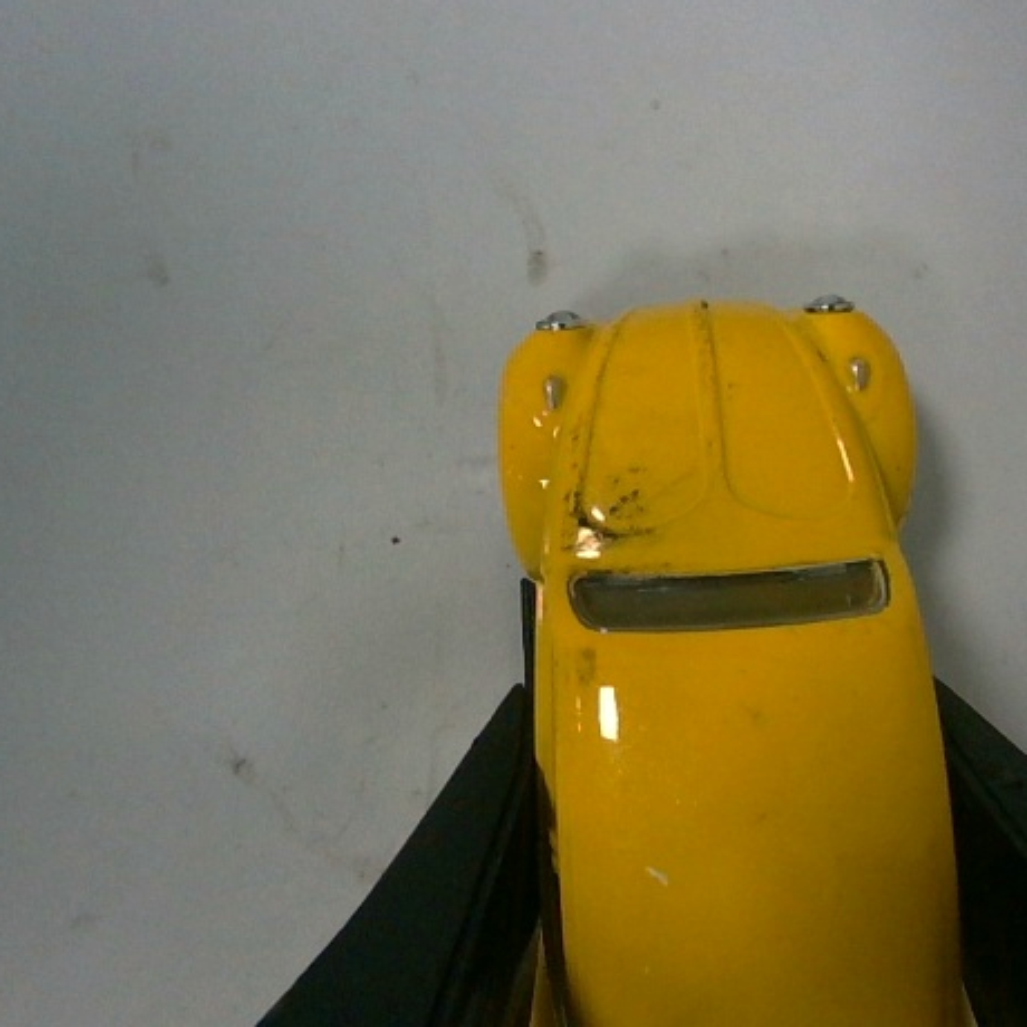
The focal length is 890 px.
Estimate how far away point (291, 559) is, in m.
0.121
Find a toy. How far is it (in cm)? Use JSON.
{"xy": [711, 456], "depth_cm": 9.0}
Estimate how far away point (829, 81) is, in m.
0.144
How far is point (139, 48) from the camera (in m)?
0.142
